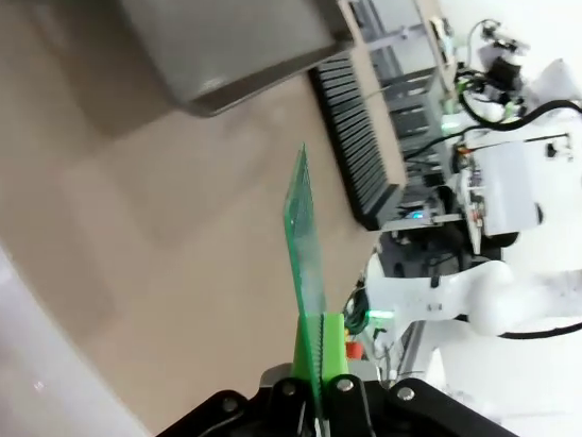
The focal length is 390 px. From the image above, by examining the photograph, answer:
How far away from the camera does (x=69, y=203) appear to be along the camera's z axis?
0.32 metres

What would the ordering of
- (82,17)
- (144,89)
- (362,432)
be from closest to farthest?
1. (362,432)
2. (82,17)
3. (144,89)

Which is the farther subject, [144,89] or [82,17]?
[144,89]

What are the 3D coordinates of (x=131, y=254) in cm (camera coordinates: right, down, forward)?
(-17.1, 3.8, 38.7)

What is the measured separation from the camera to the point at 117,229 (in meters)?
0.37

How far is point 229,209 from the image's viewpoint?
1.943ft

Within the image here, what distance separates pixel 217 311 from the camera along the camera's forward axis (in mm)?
521

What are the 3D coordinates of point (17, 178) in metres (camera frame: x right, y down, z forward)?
(-0.230, -0.037, 0.267)

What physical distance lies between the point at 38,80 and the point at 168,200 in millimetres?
217

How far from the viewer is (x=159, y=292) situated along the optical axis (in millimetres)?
419

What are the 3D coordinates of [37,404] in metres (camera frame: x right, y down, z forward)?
(-0.211, 0.153, 0.245)

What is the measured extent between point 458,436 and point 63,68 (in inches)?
16.24

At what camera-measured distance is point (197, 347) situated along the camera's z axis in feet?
1.52

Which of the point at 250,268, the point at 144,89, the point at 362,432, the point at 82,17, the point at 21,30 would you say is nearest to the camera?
the point at 362,432

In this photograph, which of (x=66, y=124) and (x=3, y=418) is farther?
(x=66, y=124)

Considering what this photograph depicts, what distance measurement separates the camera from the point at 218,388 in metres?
0.49

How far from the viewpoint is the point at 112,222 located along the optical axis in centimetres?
36.7

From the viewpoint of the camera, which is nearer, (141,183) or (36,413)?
(36,413)

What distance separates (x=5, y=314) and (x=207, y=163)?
0.36 metres

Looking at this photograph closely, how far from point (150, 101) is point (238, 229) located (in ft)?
0.81

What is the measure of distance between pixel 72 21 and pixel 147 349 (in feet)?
1.20

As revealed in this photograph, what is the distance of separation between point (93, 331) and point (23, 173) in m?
0.16

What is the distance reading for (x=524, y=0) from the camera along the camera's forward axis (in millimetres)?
3191
